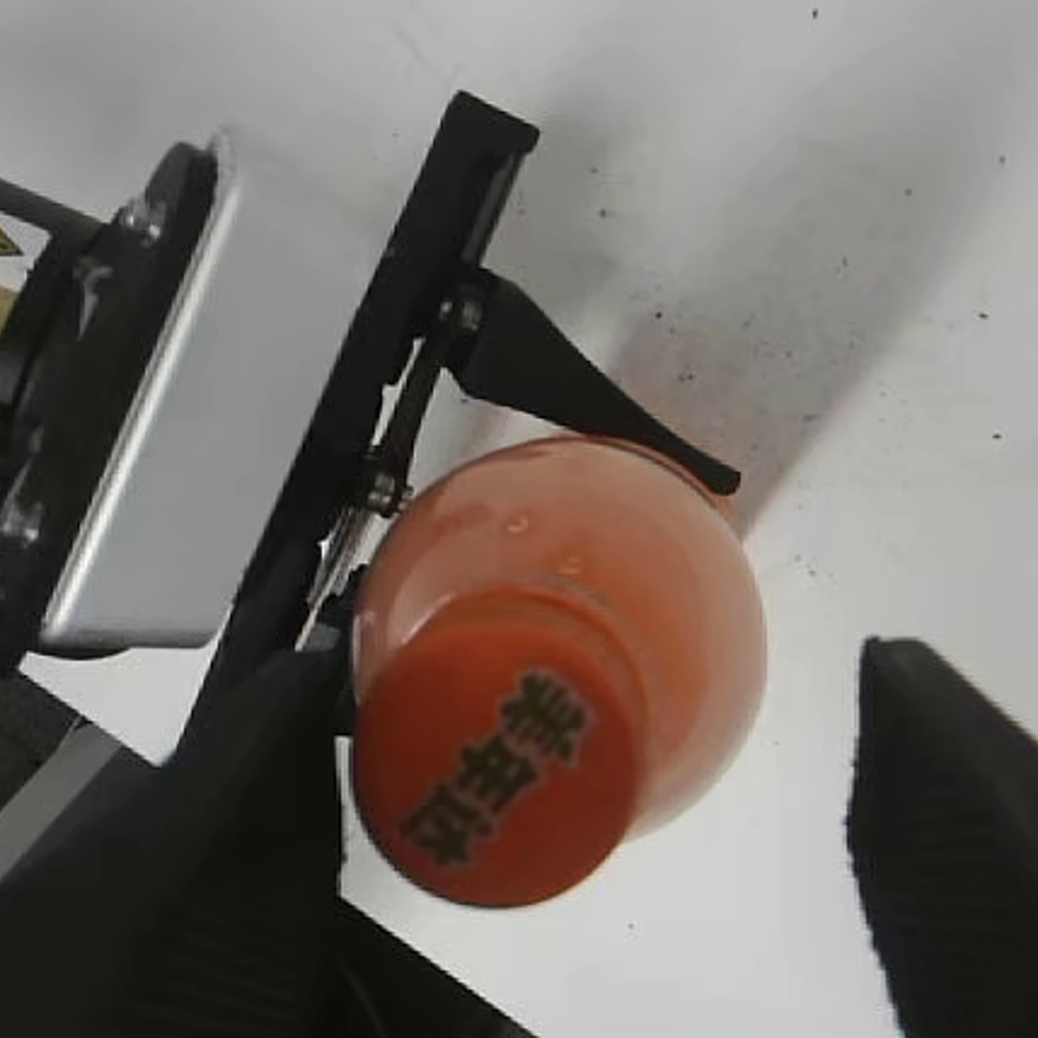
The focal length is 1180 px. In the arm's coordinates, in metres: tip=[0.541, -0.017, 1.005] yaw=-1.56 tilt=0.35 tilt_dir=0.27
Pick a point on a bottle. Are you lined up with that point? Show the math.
Bottle: at (560, 632)
Going straight down, the gripper lands at: (599, 739)
Gap right in the picture ≈ -0.003 m
Gap up in the picture ≈ 0.013 m
Picture right, in the arm's axes = (cos(yaw), sin(yaw)) = (cos(-1.56), sin(-1.56)) = (0.011, -1.000)
Picture up, in the arm's axes = (-sin(yaw), cos(yaw)) = (1.000, 0.011)
Move = gap right × picture right + gap up × picture up = -0.003 × (0.011, -1.000) + 0.013 × (1.000, 0.011) = (0.013, 0.003) m
Target = tip + move = (0.541, -0.017) + (0.013, 0.003) = (0.554, -0.014) m
Length of the move = √(0.013² + 0.003²) = 0.013 m
Lined up (within 0.02 m)? 0.013 < 0.02, so yes
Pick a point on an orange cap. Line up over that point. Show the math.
Orange cap: at (494, 741)
Going straight down, the gripper lands at: (599, 739)
Gap right in the picture ≈ -0.009 m
Gap up in the picture ≈ 0.004 m
Picture right, in the arm's axes = (cos(yaw), sin(yaw)) = (cos(-1.56), sin(-1.56)) = (0.011, -1.000)
Picture up, in the arm's axes = (-sin(yaw), cos(yaw)) = (1.000, 0.011)
Move = gap right × picture right + gap up × picture up = -0.009 × (0.011, -1.000) + 0.004 × (1.000, 0.011) = (0.004, 0.009) m
Target = tip + move = (0.541, -0.017) + (0.004, 0.009) = (0.545, -0.008) m
Length of the move = √(0.004² + 0.009²) = 0.010 m
Lined up to begin with (within 0.02 m)? 0.010 < 0.02, so yes
